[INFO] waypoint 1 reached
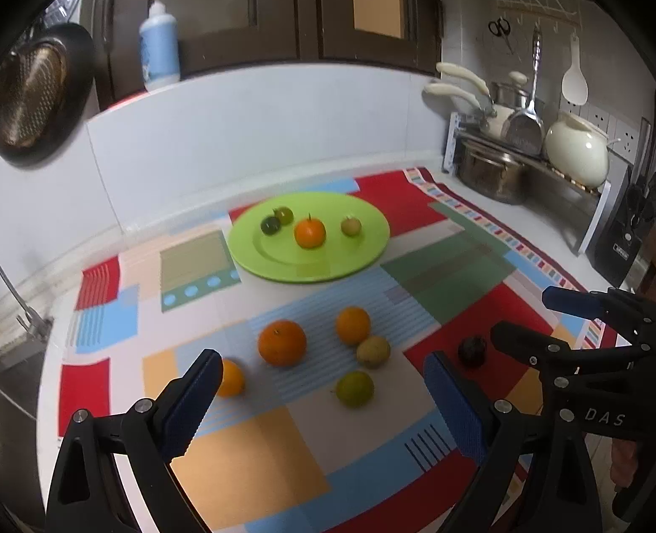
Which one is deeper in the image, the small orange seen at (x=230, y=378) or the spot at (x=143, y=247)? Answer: The spot at (x=143, y=247).
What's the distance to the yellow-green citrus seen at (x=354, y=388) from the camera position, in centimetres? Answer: 17.3 cm.
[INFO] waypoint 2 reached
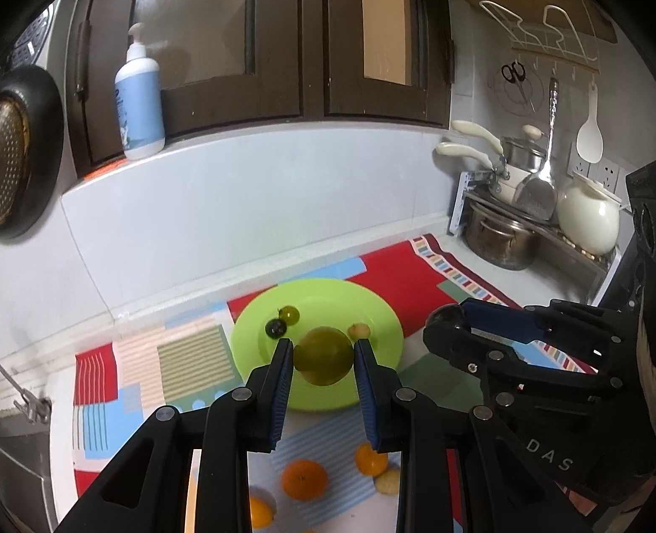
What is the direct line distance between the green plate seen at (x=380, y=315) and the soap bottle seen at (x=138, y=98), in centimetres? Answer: 41.6 cm.
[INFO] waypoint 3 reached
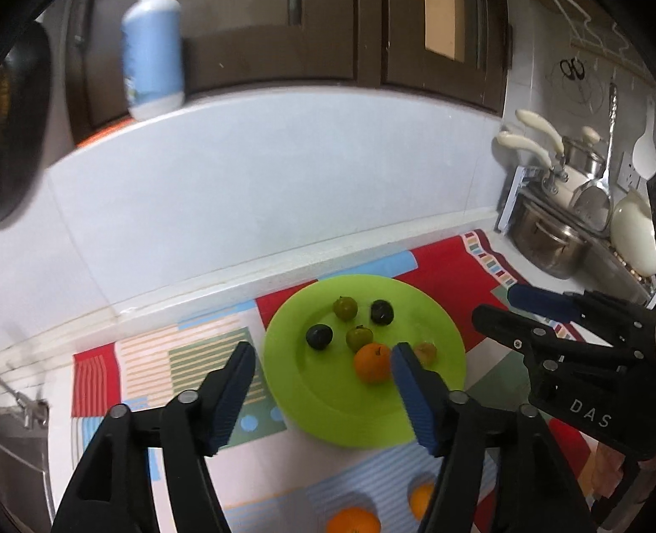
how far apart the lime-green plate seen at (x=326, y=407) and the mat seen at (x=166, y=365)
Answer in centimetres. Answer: 18.8 cm.
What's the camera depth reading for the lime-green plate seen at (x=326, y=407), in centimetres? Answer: 20.9 cm.
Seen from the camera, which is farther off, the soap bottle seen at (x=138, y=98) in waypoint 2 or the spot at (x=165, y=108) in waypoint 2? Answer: The spot at (x=165, y=108) in waypoint 2.
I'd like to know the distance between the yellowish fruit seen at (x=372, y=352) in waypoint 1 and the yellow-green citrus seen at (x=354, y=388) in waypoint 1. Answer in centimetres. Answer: 3.5 cm.
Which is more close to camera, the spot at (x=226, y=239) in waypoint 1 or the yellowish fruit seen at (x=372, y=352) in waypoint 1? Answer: The yellowish fruit seen at (x=372, y=352) in waypoint 1.
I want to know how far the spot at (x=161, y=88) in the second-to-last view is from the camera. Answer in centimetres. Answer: 23.7 cm.
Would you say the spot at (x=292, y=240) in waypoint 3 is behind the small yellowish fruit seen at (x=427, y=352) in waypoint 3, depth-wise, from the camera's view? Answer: Yes.
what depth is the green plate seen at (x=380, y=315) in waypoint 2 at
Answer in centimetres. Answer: 34.4 cm.
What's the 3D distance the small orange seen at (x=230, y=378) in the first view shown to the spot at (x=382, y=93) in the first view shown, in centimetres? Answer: 51.3 cm.
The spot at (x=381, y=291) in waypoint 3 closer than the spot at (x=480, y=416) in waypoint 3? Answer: No.
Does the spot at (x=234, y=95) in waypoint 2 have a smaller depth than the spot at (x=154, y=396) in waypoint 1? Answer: No.
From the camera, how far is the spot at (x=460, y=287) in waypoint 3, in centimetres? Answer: 34.8 cm.
